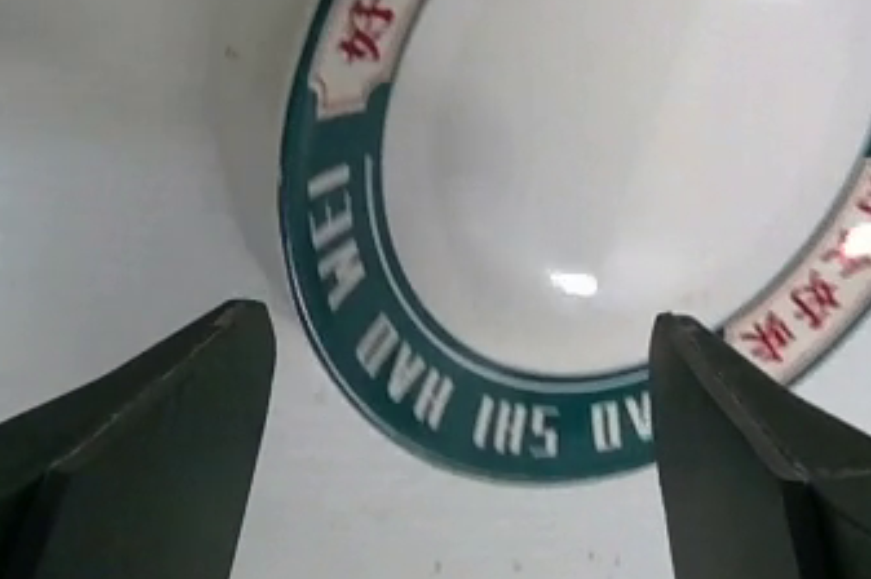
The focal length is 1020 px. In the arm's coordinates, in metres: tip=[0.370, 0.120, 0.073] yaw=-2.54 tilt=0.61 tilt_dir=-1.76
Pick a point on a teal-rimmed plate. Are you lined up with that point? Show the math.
Teal-rimmed plate: pixel (662, 52)
Going straight down, the gripper lands at: (346, 202)
Offset right in the image ≈ 0.076 m
Offset up in the image ≈ 0.015 m
Image right, in the arm's axes = (cos(yaw), sin(yaw)) = (cos(-2.54), sin(-2.54)) = (-0.824, -0.566)
Image up, in the arm's axes = (-sin(yaw), cos(yaw)) = (0.566, -0.824)
Move = offset right × image right + offset up × image up = 0.076 × (-0.824, -0.566) + 0.015 × (0.566, -0.824) = (-0.054, -0.055) m
Target = tip + move = (0.370, 0.120) + (-0.054, -0.055) = (0.316, 0.065) m
Length of the move = √((-0.054)² + (-0.055)²) = 0.077 m
Lined up (within 0.02 m)? 0.077 ≥ 0.02, so no
